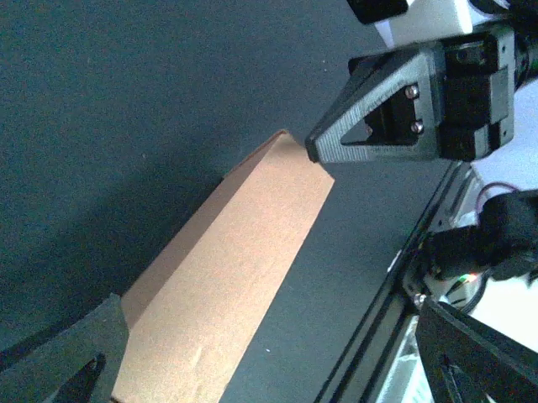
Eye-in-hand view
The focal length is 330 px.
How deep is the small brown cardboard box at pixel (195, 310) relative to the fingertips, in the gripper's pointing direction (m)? 0.045
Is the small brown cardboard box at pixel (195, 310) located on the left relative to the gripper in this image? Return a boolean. true
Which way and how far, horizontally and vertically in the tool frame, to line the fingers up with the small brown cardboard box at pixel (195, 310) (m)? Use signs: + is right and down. (-0.036, 0.040)
